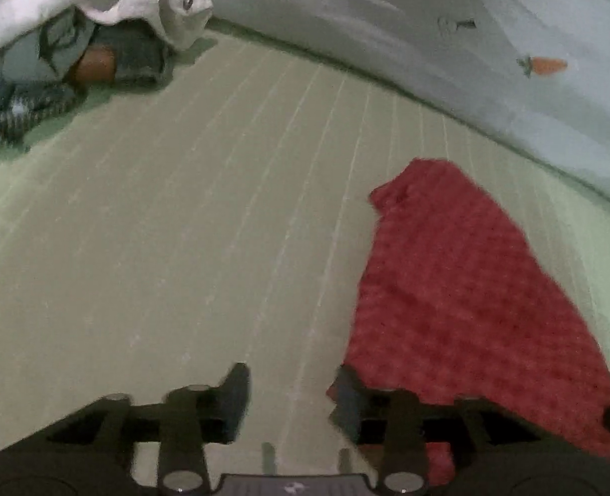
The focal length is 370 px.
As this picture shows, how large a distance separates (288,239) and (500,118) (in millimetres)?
407

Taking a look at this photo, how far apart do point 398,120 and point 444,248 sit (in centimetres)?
23.0

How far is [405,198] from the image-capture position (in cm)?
34.7

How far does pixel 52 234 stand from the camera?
264mm

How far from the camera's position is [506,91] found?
0.461 m

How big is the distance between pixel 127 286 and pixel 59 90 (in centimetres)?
25.0

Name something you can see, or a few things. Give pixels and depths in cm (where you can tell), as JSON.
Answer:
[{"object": "pale green striped sheet", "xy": [174, 231], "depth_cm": 29.3}, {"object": "red checked cloth", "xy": [469, 301]}]

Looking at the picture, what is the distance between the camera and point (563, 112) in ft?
1.480

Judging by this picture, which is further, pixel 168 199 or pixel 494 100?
pixel 494 100

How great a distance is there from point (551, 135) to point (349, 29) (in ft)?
1.136

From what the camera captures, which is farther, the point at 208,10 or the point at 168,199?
the point at 208,10

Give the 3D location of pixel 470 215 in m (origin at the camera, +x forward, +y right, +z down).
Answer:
(0.335, 0.156, -0.033)

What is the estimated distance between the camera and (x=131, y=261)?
269 mm

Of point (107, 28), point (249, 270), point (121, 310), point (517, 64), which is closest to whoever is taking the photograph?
point (121, 310)

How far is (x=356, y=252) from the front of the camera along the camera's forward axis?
324 millimetres

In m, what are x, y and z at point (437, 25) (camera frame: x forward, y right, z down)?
(0.419, 0.175, -0.301)

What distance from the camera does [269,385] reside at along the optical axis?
0.242 metres

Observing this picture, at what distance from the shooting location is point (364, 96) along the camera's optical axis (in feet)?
1.572
